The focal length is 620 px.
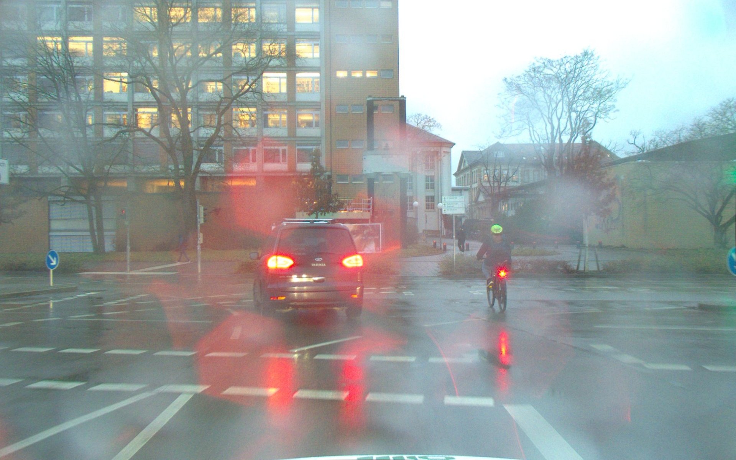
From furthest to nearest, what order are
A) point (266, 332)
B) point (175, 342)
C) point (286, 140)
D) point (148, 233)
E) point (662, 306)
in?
point (286, 140), point (148, 233), point (662, 306), point (266, 332), point (175, 342)

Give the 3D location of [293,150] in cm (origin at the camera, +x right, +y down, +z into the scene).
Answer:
(-876, -785, 6680)

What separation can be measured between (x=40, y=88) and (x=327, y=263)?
13.7 metres

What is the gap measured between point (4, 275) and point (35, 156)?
3829 mm

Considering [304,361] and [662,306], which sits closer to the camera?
[304,361]

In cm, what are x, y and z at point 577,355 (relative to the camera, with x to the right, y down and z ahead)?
(244, 147, 740)

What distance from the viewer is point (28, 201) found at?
63.6 ft

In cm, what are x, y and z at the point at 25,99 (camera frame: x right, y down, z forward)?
(-1068, -372, 1896)

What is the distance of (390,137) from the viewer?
6707 cm

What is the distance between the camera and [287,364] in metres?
10.2

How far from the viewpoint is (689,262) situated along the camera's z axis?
26027mm

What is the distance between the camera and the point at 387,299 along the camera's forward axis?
10390mm

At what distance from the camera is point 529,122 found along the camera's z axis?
59.5 metres

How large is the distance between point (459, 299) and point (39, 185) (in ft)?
46.9

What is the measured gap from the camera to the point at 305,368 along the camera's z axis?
10148 mm

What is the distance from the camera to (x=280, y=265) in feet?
33.7

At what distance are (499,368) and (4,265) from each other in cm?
1399

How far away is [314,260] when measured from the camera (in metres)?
10.3

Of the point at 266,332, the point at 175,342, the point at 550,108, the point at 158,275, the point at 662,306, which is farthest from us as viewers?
the point at 550,108

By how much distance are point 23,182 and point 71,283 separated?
3777 mm

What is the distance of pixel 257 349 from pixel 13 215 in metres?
12.9

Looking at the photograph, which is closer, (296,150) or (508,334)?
(508,334)

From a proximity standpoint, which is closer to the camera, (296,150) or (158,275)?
(158,275)
